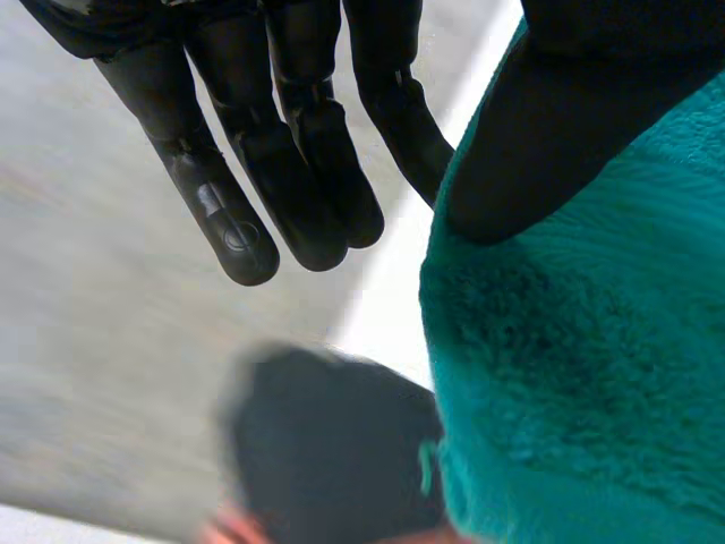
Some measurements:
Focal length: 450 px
Operator: distance camera point 193,398
Robot: 55.3 cm.
Operator: Which is nearest the camera out of point 282,391 and point 40,164?
Robot: Point 282,391.
Operator: From this vantage point, how far off is point 69,153?
Robot: 48.0 cm.
Operator: Let me know the depth of point 16,339.
Robot: 48.1 cm.
Operator: I need the actual distance from point 406,258 to point 185,445, not the on-screen one.
Robot: 36.2 cm.
Operator: For this image, determine the depth of point 185,445.
Robot: 55.6 cm.
Operator: Please tell me the depth of point 406,258 as seen from the camera.
Robot: 53.8 cm.
